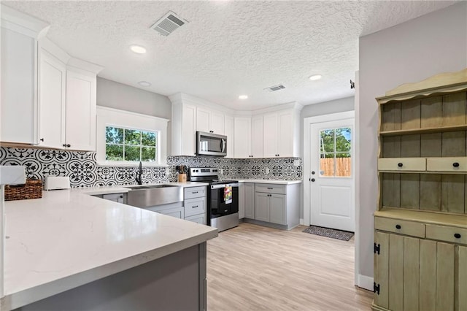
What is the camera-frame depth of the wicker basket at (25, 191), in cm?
192.4
